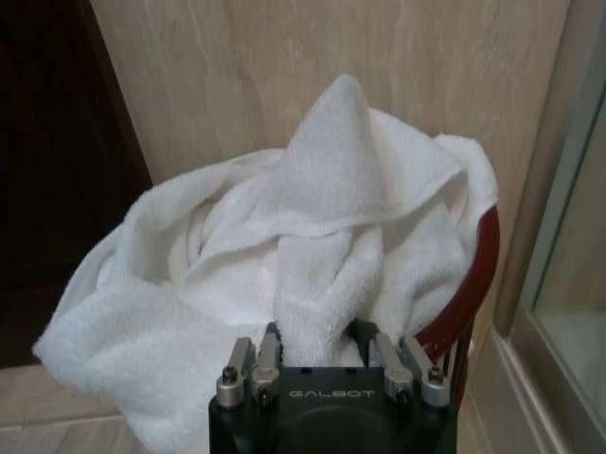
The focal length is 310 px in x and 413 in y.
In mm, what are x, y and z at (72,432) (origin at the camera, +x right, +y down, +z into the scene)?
(-504, 327, 650)

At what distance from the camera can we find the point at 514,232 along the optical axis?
0.426 meters

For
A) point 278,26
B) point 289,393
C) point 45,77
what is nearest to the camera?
point 289,393

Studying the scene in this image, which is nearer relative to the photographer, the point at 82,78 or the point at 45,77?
the point at 82,78

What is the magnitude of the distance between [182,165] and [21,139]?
1.078ft

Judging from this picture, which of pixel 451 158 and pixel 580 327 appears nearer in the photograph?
pixel 451 158

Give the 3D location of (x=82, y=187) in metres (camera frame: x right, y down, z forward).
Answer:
(-0.400, -0.057, 0.541)

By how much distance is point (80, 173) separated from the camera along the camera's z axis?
1.732 feet

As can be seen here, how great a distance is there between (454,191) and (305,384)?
8.34 inches

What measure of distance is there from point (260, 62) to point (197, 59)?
2.86 inches

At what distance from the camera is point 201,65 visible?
13.84 inches

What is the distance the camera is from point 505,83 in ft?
1.153

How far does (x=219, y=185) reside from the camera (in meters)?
0.307

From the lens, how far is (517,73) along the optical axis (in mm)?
347

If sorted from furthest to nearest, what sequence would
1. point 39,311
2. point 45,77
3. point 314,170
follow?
point 39,311
point 45,77
point 314,170

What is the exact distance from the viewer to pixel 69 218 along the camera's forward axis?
22.52 inches

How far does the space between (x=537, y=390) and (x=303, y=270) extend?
42.2 centimetres

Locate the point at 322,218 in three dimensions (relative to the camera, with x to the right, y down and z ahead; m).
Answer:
(0.011, -0.007, 0.218)

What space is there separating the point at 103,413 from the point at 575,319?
86.1cm

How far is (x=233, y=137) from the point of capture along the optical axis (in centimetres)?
38.6

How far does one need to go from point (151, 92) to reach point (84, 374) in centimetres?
26.6

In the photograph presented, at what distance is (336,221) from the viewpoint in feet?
0.701

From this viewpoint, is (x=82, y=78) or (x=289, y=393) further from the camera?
(x=82, y=78)
